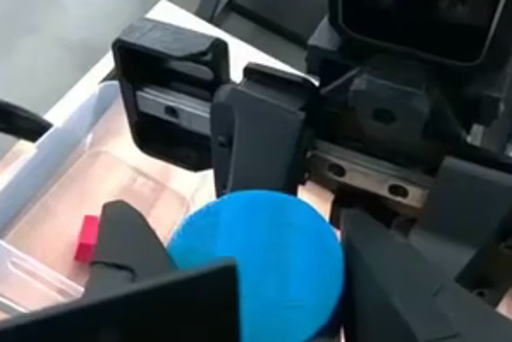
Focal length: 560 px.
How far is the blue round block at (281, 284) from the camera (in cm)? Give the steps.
Real size ≈ 2.8 cm
Edge pixels: (220, 198), (317, 333)
Size in pixels = √((317 - 220)² + (333 - 198)²) = 166 px
Distance = focal length · real size / size in pixels = 560 · 2.8 / 166 = 9.4 cm
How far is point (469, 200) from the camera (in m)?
0.162
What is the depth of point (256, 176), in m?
0.173
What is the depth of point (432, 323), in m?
0.067
